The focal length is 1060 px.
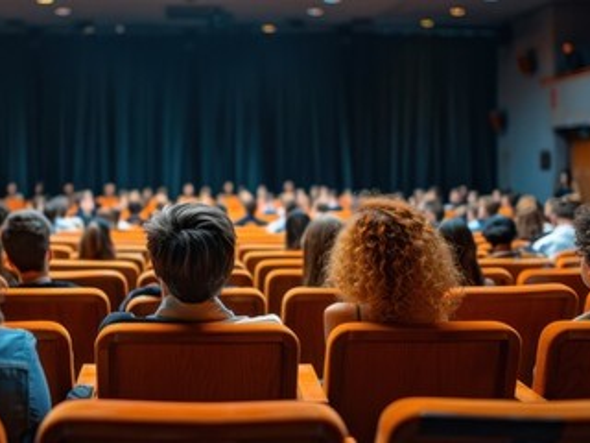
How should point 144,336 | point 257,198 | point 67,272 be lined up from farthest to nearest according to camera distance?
point 257,198 > point 67,272 > point 144,336

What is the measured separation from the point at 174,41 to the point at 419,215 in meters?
19.0

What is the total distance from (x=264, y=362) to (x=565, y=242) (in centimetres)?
493

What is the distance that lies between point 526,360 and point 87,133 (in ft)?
60.6

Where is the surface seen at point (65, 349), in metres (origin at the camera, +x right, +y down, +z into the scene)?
(-0.59, 0.33, 2.70)

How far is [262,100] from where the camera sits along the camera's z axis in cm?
2173

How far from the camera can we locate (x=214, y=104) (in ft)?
71.0

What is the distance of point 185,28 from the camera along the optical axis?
808 inches

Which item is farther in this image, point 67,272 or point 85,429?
point 67,272

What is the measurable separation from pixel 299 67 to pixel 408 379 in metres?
19.3

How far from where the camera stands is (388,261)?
114 inches

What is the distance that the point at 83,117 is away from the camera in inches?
841

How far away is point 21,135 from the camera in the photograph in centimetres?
2096

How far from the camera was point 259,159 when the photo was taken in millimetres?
21738

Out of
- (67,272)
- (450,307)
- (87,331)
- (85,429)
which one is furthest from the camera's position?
(67,272)

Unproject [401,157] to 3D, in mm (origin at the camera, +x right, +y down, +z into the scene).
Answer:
(2104, -1275, 21631)

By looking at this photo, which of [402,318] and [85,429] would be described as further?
[402,318]

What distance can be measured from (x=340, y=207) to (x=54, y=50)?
7748mm

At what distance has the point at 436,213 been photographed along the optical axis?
11.0 meters

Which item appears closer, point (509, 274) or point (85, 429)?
point (85, 429)

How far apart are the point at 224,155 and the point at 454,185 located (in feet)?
15.3

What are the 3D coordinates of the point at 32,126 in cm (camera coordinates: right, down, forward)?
(-532, -193, 2115)

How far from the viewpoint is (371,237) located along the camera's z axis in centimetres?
296
